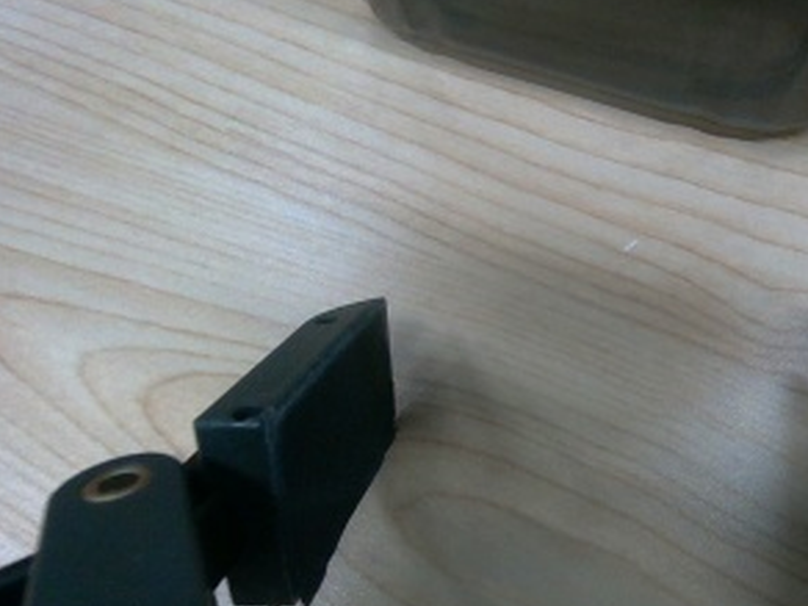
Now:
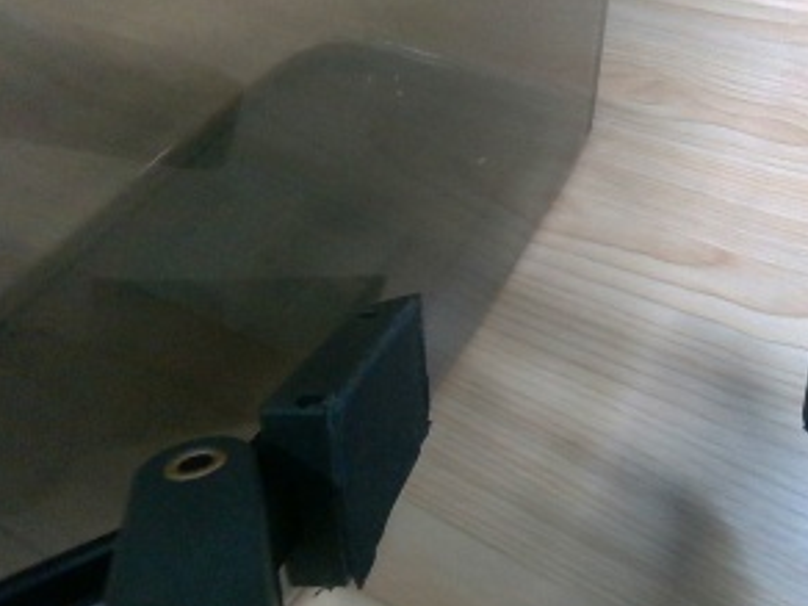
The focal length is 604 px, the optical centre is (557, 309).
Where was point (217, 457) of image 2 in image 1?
on the gripper
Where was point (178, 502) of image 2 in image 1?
on the gripper
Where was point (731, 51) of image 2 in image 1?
out of view
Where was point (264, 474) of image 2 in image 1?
on the gripper
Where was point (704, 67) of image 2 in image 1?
out of view
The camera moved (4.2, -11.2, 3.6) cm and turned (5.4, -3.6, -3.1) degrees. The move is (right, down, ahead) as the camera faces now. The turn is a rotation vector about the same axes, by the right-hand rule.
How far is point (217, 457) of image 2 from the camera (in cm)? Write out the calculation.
In image 1: it moves with the camera, so can't triangulate
Depth: about 6.6 cm
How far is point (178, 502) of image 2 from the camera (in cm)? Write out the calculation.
In image 1: it moves with the camera, so can't triangulate
Depth: about 5.8 cm
